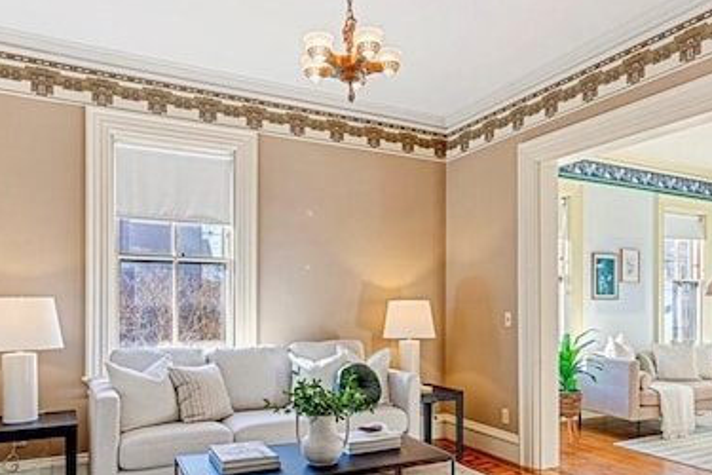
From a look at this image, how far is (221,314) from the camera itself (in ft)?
15.2

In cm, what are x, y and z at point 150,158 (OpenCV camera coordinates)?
(-155, -59, 453)

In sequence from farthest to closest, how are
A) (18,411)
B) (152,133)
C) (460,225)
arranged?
(460,225)
(152,133)
(18,411)

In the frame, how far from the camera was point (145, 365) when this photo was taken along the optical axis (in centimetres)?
395

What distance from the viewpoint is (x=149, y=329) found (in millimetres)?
4371

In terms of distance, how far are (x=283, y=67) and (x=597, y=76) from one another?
226 centimetres

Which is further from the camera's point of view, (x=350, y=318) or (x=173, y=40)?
(x=350, y=318)

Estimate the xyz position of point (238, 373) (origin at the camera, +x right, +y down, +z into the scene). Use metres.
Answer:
(-0.84, 0.99, 4.14)

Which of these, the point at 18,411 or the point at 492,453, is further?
the point at 492,453

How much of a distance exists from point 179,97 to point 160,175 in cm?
62

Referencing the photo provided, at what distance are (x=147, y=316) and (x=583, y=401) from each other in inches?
173

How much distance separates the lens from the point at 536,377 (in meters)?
4.41

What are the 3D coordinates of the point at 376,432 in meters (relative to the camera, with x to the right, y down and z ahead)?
(0.12, 1.07, 3.08)

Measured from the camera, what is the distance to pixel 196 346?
4426mm

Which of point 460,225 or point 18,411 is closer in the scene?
point 18,411

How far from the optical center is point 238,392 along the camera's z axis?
4.09m

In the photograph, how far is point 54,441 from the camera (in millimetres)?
3953

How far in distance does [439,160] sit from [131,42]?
9.45 ft

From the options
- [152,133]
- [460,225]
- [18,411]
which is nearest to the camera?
[18,411]

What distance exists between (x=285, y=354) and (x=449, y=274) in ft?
6.21

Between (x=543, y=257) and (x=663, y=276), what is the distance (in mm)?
3580

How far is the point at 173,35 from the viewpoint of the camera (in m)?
3.95

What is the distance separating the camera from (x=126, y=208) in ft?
14.4
